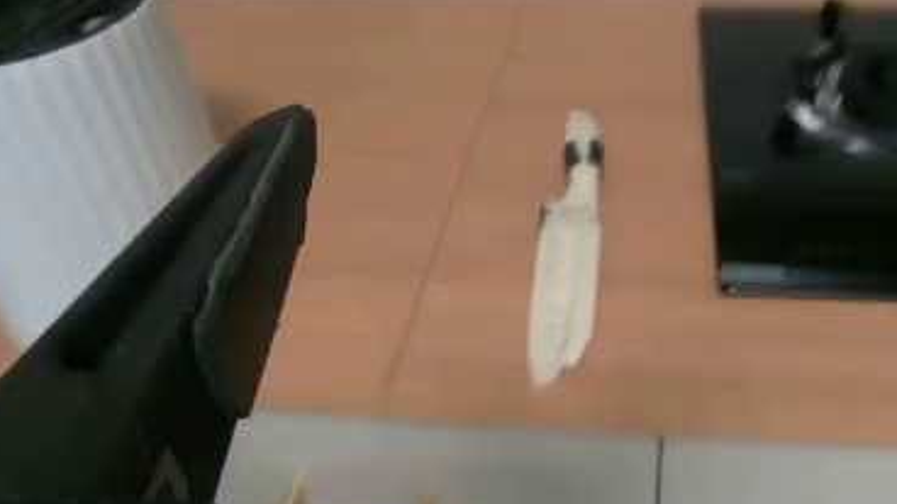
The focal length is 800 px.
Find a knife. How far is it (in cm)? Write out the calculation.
Location: (566, 254)
Endpoints: (537, 246), (600, 252)
Apparent size = √((600 − 537)² + (252 − 246)²) = 63 px
True size ≈ 4.2 cm
Distance from the camera = focal length × true size / apparent size = 800 × 4.2 / 63 = 53.3 cm
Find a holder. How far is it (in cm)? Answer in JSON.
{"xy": [30, 142], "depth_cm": 39.6}
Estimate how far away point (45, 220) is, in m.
0.418
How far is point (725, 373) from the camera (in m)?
0.457
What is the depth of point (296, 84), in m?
0.725
